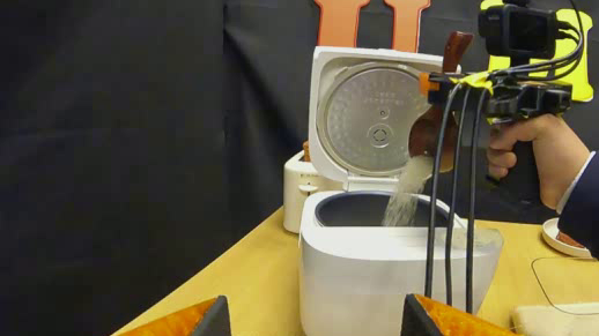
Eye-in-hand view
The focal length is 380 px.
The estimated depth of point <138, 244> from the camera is 85.0 cm.
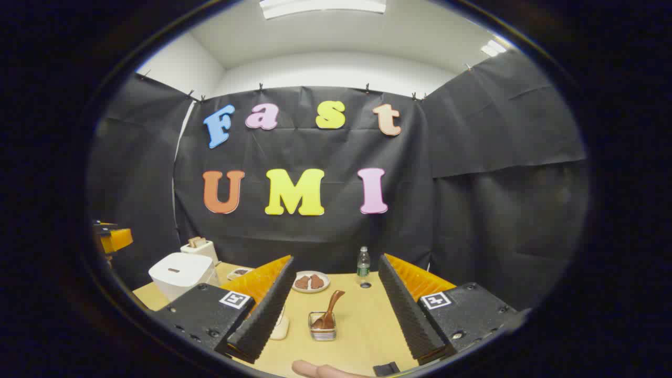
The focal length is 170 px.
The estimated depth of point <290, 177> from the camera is 102.3 cm.
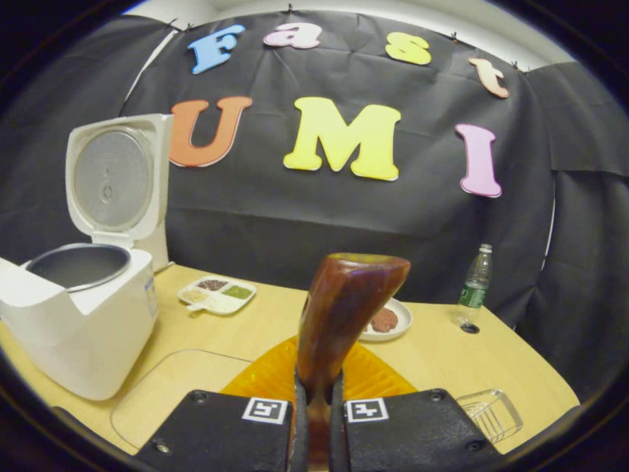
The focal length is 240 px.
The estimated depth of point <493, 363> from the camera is 29.6 cm.
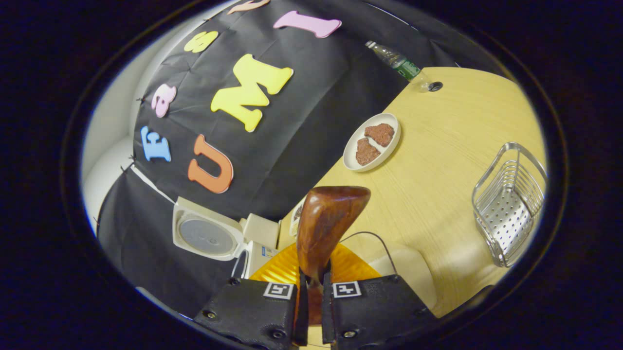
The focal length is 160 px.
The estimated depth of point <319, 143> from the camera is 66.0 cm.
